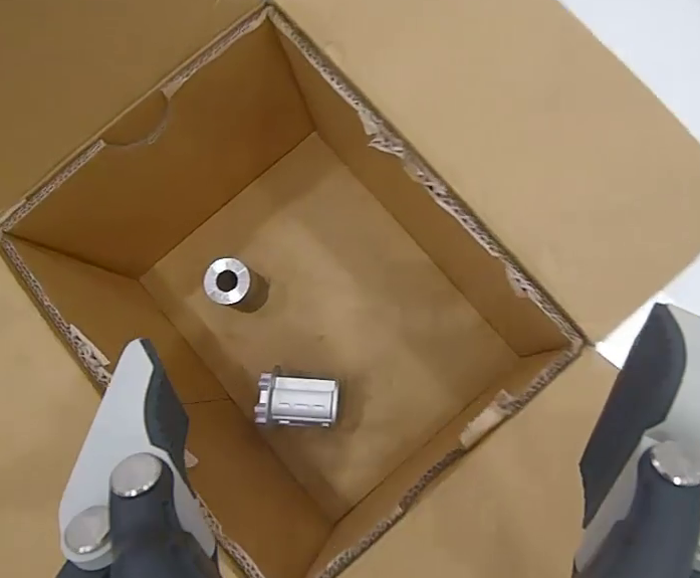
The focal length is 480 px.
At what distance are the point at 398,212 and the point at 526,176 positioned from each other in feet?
0.507

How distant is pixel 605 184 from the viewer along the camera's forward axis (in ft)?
0.862

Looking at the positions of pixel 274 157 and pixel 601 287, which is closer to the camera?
pixel 601 287

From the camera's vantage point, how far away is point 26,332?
307 mm

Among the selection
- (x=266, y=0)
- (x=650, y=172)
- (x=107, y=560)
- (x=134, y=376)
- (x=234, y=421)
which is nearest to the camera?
(x=107, y=560)

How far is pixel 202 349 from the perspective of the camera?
1.483ft

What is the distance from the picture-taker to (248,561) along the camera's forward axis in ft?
0.923

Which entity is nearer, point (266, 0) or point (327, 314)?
point (266, 0)

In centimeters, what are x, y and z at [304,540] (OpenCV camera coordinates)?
(-3.2, 18.1, 35.2)

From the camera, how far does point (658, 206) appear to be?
255mm

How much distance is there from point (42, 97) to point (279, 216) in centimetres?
20.4

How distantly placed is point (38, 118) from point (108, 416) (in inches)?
10.74

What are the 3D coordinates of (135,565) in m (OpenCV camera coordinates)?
(-0.031, 0.040, 0.073)

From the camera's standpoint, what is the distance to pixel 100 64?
0.303 metres

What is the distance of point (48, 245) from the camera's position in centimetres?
36.8

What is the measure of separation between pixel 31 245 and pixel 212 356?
162 millimetres

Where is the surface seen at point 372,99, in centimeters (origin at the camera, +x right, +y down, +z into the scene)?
(1.2, -11.3, 29.7)

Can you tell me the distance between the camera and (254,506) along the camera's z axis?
33.5 cm

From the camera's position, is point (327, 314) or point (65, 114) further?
point (327, 314)

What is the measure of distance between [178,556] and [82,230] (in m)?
0.360

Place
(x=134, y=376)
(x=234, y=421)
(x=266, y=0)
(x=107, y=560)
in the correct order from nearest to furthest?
(x=107, y=560)
(x=134, y=376)
(x=266, y=0)
(x=234, y=421)

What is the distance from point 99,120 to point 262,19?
122 mm

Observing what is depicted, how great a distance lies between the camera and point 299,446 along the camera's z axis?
1.389 ft
